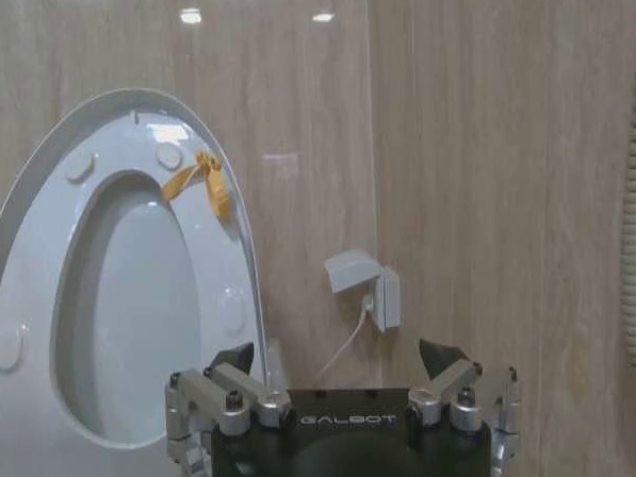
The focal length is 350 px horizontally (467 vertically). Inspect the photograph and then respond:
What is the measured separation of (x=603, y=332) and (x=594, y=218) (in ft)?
0.24

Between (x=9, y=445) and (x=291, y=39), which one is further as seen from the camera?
(x=291, y=39)

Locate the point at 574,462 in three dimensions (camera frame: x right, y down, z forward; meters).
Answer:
(0.247, 0.162, 0.321)

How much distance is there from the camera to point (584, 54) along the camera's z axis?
30.1cm

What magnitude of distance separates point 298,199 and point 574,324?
59.8cm

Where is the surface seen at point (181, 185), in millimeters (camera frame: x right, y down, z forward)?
(-205, -59, 525)

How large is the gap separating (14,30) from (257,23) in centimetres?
51.1

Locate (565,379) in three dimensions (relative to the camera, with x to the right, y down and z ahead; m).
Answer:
(0.243, 0.104, 0.330)

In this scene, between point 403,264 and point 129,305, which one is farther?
point 403,264

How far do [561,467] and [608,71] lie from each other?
28.3 centimetres

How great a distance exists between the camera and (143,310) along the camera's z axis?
56.0 centimetres

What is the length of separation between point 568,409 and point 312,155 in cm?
62.1

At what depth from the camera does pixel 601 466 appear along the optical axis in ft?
0.97

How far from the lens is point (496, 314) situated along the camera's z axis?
422 mm

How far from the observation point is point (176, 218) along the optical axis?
1.734 feet

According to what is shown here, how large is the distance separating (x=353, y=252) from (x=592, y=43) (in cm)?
52.3

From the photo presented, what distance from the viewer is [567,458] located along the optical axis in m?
0.33

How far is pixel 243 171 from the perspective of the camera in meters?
0.82

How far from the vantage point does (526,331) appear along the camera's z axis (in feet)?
1.24

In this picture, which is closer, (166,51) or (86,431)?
(86,431)

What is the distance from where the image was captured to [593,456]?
0.30 metres

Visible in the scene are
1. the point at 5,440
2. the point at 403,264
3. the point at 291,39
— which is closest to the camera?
the point at 5,440

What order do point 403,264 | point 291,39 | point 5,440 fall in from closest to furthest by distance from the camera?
point 5,440
point 403,264
point 291,39
